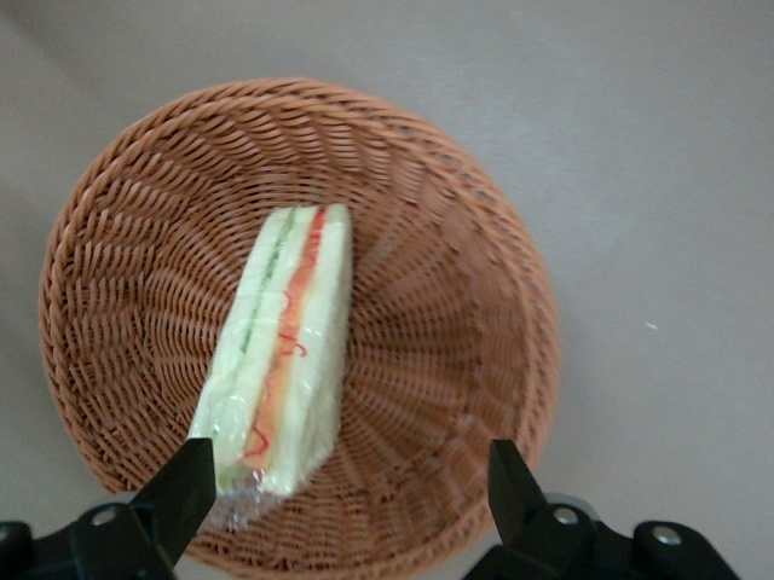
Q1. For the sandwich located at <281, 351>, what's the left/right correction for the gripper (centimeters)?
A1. Left: 3.7 centimeters

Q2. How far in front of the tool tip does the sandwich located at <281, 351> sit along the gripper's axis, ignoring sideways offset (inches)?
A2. 2.0 inches

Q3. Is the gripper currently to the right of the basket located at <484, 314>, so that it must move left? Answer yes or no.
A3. No

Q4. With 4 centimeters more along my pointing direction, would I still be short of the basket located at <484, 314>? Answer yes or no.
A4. Yes

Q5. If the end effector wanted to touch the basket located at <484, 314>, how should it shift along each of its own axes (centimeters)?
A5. Right: 6.7 centimeters, up: 2.4 centimeters, forward: 11.0 centimeters

